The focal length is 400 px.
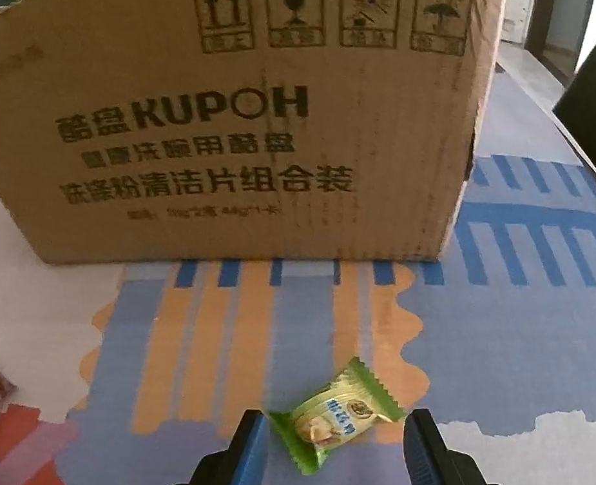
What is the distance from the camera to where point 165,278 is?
0.195 metres

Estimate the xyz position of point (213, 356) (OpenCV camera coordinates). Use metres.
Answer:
(-0.037, 0.048, 0.162)

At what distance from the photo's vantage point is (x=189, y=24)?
0.354 ft

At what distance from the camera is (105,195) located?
0.541 feet

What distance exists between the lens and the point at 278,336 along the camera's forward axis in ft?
0.545

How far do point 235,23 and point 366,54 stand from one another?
41 millimetres

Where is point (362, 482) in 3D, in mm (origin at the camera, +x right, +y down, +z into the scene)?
(22, 84, 120)

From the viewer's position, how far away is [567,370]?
0.458 ft

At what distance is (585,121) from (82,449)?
0.786 metres

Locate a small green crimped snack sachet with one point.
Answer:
[339, 414]

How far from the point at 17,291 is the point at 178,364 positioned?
0.135 meters

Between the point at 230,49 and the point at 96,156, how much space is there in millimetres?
74

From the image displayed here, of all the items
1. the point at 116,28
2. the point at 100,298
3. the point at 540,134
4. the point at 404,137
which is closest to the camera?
the point at 116,28

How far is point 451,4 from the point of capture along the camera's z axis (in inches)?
3.74

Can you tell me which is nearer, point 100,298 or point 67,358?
point 67,358

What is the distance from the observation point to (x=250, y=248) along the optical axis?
18.7 cm

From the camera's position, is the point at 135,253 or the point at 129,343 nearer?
the point at 129,343

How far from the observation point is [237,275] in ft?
0.630

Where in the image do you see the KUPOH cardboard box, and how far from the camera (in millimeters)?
(234, 140), 141 millimeters
